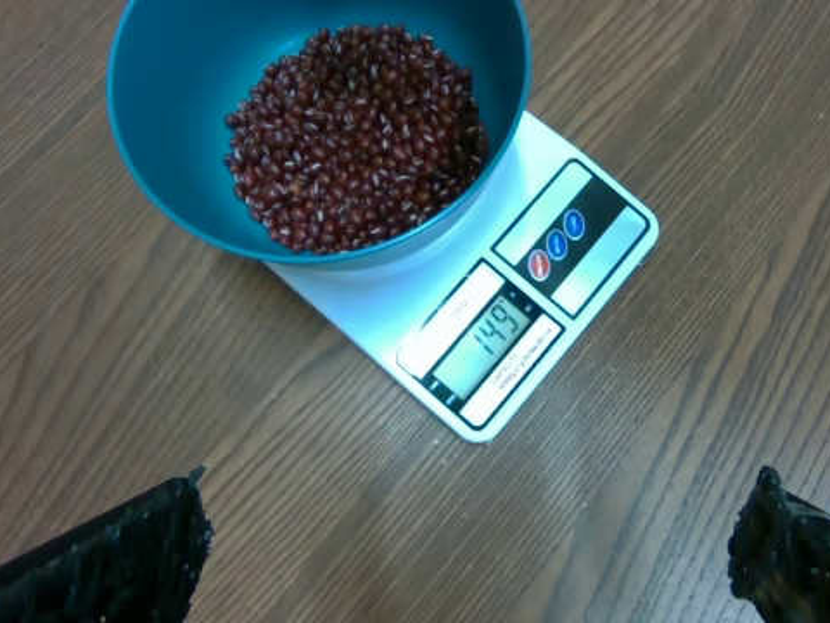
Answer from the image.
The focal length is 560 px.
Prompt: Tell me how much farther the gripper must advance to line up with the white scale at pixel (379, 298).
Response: 18.4 centimeters.

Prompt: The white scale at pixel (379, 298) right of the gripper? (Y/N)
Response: N.

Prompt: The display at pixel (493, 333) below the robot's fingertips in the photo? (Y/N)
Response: N.

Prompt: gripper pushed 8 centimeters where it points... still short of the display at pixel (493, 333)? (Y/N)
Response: Y.

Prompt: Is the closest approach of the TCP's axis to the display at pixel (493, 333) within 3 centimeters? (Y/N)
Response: N.

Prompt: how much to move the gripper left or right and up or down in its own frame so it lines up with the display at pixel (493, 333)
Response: 0.6 centimeters right, 6.0 centimeters down.

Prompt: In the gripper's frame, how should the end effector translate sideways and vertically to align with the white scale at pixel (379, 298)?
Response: 5.0 centimeters left, 4.5 centimeters down.

